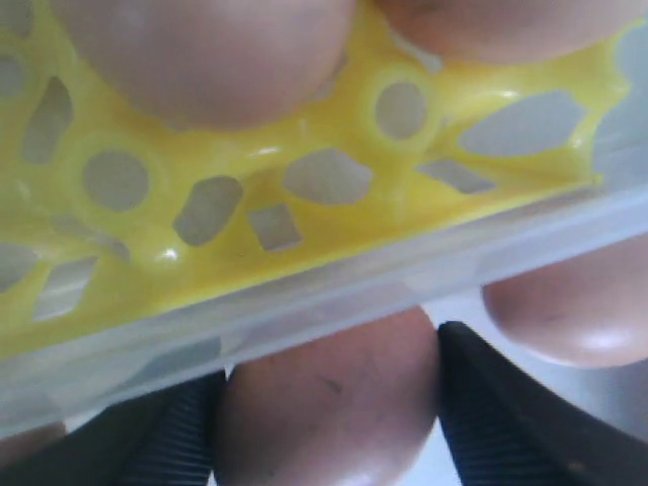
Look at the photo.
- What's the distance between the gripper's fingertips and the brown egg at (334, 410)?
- Estimated at 3 cm.
